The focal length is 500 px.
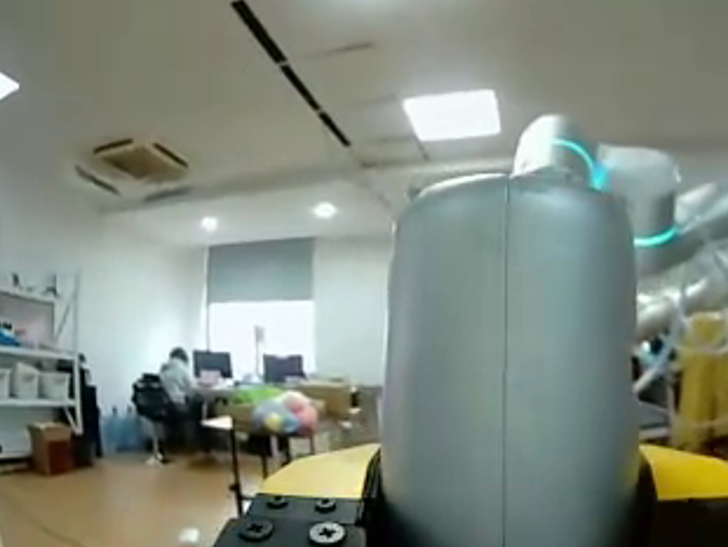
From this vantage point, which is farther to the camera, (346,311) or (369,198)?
(346,311)

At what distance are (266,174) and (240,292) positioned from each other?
6.179 ft

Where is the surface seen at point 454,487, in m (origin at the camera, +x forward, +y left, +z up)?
(0.075, -0.013, -0.035)

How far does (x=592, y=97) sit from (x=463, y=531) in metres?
3.398

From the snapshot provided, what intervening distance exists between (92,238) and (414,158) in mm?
3419

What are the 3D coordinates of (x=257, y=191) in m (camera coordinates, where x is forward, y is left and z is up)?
(4.470, 1.003, 0.720)

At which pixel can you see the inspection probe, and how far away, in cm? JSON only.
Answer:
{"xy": [508, 339], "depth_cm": 7.4}

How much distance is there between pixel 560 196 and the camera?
0.247 feet

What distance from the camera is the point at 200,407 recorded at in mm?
4798

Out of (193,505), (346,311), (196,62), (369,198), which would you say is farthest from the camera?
(346,311)

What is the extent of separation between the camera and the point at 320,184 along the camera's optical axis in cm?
435.9

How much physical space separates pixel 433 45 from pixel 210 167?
235.9 centimetres

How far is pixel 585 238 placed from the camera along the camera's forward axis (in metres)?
0.075

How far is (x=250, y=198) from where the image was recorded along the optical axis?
15.086 feet

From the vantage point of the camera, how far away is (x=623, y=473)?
72mm

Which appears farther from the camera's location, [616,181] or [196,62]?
[196,62]

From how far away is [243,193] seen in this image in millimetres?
4514

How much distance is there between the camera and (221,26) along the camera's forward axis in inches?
92.46
